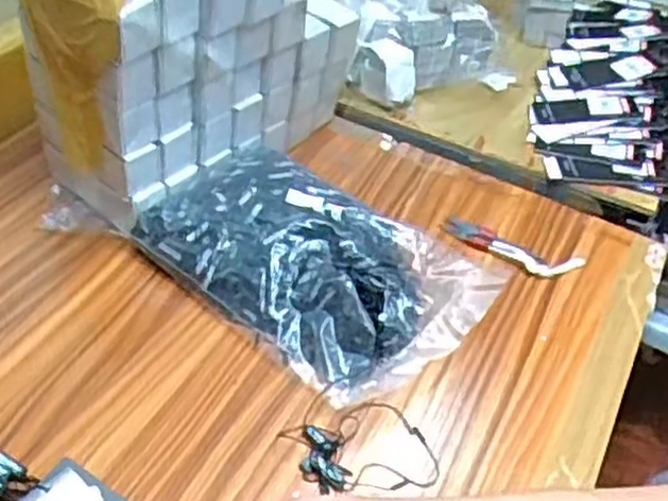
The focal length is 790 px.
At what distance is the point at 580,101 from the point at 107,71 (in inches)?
21.69

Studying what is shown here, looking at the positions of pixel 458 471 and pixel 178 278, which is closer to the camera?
pixel 458 471

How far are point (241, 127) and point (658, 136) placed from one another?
1.504 ft

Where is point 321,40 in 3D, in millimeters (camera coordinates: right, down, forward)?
(-12, -197, 742)

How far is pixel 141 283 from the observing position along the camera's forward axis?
669mm

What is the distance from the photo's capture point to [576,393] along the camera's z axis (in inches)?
24.96

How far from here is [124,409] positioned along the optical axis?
23.12 inches

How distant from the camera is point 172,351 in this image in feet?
2.070

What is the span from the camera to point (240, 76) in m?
0.686

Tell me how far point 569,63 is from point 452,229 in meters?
0.349

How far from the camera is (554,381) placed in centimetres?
63.9

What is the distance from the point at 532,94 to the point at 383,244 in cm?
37.9

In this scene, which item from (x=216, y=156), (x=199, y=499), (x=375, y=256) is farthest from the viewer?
(x=216, y=156)

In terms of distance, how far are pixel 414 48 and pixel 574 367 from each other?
1.318 feet

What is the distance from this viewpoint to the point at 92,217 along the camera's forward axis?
71.0 centimetres

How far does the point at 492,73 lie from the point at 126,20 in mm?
504

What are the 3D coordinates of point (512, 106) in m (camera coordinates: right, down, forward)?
(0.207, -0.167, 0.924)

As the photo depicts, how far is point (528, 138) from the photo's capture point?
868 millimetres

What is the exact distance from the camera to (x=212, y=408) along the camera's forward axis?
0.593 metres

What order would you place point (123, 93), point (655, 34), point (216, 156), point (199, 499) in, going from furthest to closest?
point (655, 34) > point (216, 156) > point (123, 93) > point (199, 499)

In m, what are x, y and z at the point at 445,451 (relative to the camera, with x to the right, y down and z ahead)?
(0.081, 0.147, 0.581)

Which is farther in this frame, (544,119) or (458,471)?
(544,119)
